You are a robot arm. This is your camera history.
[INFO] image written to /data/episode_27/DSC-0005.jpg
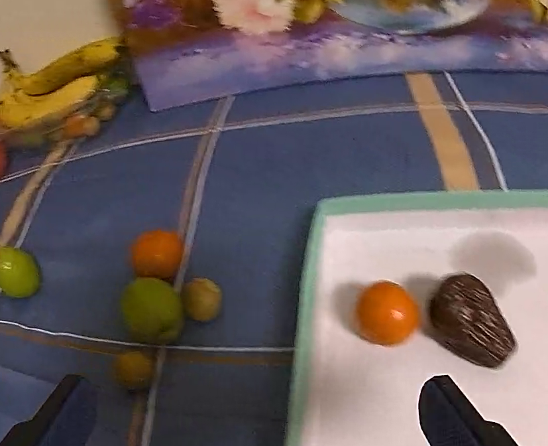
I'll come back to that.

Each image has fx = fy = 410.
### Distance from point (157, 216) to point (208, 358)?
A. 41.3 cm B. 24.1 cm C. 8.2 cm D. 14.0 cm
D. 14.0 cm

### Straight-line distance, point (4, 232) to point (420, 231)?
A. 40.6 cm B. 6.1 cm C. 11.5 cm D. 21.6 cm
A. 40.6 cm

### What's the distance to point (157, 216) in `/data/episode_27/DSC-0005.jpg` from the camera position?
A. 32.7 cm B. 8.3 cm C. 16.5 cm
A. 32.7 cm

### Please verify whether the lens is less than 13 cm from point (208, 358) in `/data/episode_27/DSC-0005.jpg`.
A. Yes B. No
B. No

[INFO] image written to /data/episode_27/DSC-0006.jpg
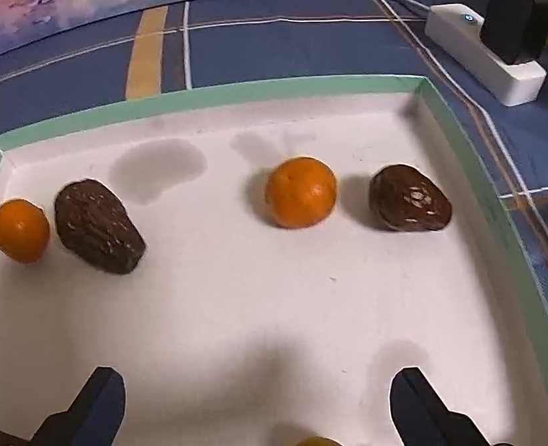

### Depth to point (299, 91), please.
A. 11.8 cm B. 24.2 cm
B. 24.2 cm

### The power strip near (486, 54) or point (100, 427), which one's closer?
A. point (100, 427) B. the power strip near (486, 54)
A. point (100, 427)

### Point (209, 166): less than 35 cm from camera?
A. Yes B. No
A. Yes

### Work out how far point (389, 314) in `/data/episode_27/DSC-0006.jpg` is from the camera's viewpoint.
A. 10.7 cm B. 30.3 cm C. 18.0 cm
C. 18.0 cm

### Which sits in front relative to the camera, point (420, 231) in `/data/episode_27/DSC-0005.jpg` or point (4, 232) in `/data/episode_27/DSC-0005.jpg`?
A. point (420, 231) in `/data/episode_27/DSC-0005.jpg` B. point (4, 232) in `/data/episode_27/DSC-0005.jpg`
A. point (420, 231) in `/data/episode_27/DSC-0005.jpg`

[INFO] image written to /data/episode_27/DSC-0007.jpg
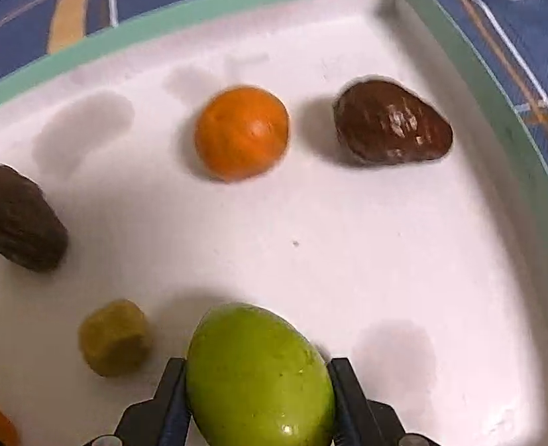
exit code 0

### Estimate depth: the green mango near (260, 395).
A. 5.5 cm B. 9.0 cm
B. 9.0 cm

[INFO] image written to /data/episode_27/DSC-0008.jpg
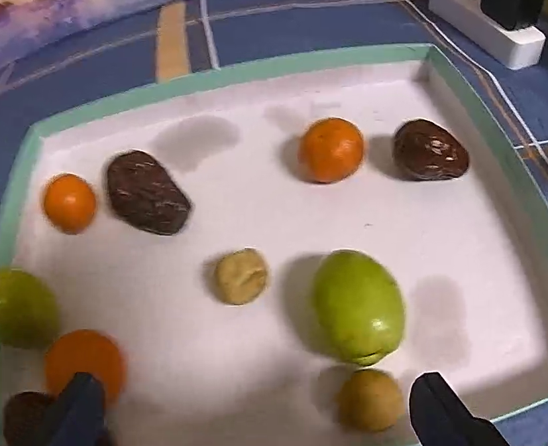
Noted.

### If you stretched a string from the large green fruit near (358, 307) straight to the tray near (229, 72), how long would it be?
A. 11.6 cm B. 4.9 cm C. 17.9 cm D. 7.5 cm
C. 17.9 cm

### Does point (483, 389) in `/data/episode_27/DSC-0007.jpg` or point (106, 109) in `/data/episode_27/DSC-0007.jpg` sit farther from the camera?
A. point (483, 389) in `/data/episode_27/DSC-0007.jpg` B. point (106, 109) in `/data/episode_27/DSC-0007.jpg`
B. point (106, 109) in `/data/episode_27/DSC-0007.jpg`

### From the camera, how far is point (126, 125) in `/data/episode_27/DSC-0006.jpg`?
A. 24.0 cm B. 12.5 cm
A. 24.0 cm

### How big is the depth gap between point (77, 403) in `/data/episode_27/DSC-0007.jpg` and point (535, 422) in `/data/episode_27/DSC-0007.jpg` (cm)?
2.1 cm

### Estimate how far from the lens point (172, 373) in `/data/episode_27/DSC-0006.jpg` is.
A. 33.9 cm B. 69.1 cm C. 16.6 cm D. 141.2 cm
C. 16.6 cm

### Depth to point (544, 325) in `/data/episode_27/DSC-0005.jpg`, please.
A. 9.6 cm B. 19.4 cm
B. 19.4 cm

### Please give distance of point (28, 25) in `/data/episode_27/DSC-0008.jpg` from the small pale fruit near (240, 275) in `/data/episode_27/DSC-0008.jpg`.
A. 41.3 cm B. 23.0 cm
A. 41.3 cm

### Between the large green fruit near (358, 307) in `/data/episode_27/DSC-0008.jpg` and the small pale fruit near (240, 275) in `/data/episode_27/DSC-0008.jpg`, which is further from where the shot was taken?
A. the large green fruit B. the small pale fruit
B. the small pale fruit

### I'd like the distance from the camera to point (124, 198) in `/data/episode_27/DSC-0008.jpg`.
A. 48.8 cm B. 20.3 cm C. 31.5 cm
B. 20.3 cm

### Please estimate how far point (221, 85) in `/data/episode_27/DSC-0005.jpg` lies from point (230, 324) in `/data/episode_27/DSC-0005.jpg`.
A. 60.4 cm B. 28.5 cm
B. 28.5 cm

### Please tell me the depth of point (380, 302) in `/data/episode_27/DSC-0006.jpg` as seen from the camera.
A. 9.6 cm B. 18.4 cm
B. 18.4 cm

